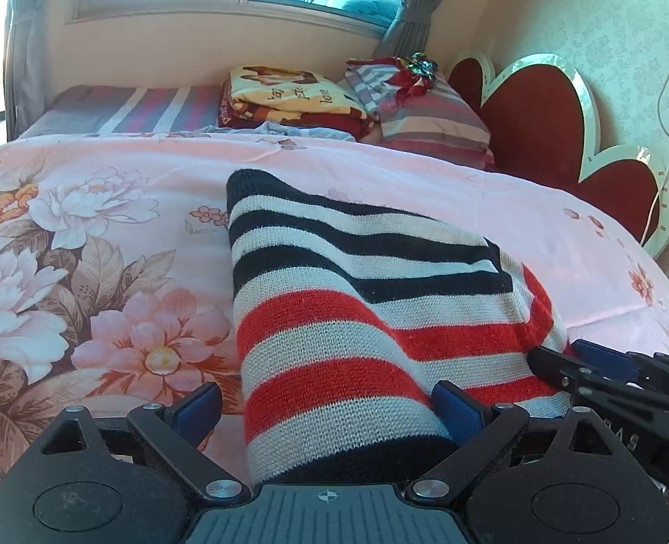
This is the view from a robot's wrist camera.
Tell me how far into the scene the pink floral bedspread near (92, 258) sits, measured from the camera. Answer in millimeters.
Roughly 195 mm.
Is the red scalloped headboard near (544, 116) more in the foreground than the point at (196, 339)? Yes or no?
No.
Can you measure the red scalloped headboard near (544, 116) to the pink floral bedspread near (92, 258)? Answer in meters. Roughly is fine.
Roughly 1.52 m.
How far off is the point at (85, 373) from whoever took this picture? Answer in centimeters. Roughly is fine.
Roughly 14 cm.
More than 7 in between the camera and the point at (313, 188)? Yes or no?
Yes.
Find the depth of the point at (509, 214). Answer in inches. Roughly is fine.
Roughly 15 in.
